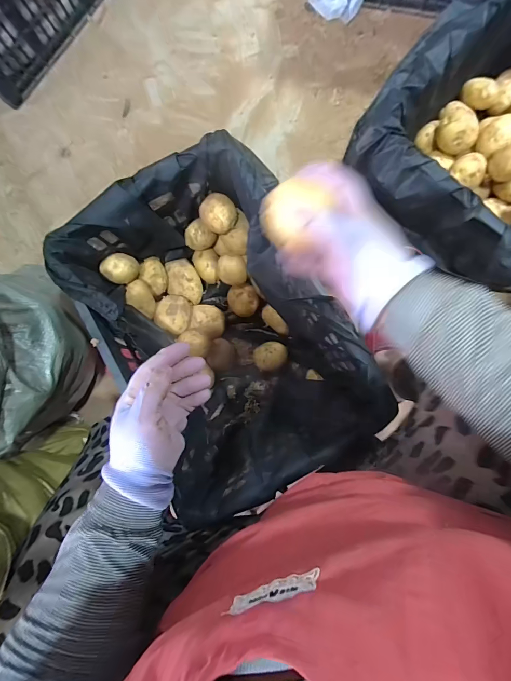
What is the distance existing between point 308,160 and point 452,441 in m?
0.70

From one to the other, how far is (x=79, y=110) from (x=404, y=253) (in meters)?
0.96

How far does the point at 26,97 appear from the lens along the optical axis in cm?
85.2

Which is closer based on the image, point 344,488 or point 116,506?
point 116,506

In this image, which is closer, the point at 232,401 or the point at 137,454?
the point at 137,454

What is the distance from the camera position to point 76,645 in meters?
0.27

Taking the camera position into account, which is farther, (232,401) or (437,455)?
(232,401)

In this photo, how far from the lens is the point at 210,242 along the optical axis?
2.127 feet

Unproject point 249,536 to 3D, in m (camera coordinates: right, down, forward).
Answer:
(-0.006, 0.197, 0.324)

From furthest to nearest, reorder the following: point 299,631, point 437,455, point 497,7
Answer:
point 497,7
point 437,455
point 299,631

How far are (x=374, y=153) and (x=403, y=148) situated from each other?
0.04 m

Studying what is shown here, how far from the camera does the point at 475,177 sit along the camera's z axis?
0.62m

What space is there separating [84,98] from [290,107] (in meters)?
0.53

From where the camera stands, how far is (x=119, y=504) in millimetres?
300

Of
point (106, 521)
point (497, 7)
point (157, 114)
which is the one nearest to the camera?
point (106, 521)

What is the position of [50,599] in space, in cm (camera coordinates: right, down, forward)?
(-17.9, 22.5, 28.1)

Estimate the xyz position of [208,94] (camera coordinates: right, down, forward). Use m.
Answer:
(-0.115, -0.603, 0.792)

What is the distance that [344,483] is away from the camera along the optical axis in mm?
368

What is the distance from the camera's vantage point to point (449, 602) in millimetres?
159

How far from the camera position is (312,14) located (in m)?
0.79

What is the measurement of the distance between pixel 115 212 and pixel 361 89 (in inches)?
26.59

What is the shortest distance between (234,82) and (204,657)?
3.321 ft

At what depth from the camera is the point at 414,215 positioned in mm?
515
